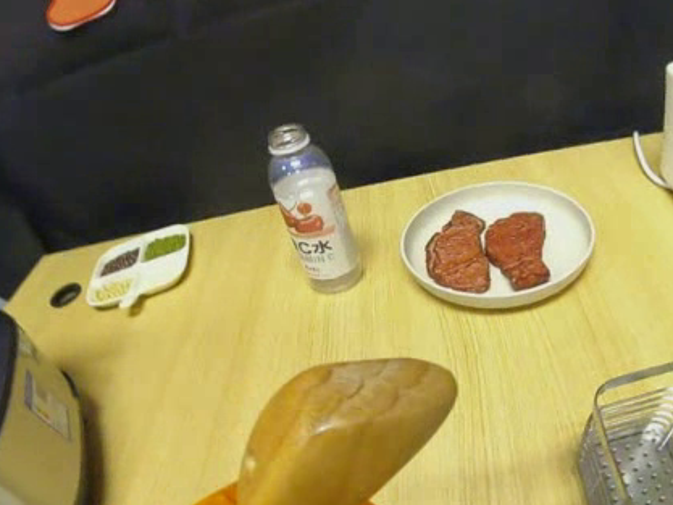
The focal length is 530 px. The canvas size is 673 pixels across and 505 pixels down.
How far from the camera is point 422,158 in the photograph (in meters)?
0.740

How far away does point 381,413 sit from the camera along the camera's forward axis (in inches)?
3.33

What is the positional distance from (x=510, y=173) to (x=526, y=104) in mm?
119

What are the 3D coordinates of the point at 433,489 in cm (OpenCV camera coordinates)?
(7.4, 19.1, 32.9)

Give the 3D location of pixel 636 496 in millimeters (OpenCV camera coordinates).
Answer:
(200, 174, 257)

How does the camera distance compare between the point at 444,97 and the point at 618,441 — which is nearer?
the point at 618,441

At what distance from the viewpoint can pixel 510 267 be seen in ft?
1.594

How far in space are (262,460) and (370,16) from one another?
64.5 cm

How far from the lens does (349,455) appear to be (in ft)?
0.276

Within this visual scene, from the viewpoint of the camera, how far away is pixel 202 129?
727 mm

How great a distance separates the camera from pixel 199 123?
0.719m

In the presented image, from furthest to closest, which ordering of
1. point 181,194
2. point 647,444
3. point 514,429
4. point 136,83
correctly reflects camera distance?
1. point 181,194
2. point 136,83
3. point 514,429
4. point 647,444

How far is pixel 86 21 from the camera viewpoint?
60.4 cm

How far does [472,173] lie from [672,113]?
30.0cm

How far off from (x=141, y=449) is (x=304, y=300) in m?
0.247

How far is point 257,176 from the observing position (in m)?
0.779

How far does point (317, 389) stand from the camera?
0.089m

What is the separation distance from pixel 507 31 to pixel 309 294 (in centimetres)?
46.4

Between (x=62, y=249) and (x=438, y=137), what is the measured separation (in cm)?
76.1

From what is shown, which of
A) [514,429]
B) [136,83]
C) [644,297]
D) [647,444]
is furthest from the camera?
[136,83]

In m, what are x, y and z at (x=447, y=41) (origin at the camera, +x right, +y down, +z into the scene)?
(0.153, -0.312, 0.617)

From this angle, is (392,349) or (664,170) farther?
(664,170)

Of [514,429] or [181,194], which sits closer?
[514,429]
